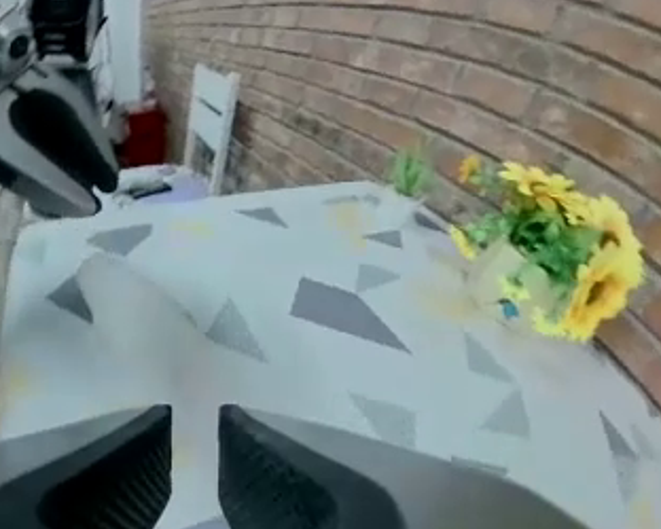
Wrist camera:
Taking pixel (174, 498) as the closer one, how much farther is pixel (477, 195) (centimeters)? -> 35.5 cm
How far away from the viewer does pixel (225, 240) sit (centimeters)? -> 35.7 cm
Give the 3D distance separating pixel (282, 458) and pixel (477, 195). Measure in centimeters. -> 50.6 cm
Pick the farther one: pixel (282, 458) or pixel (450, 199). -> pixel (450, 199)
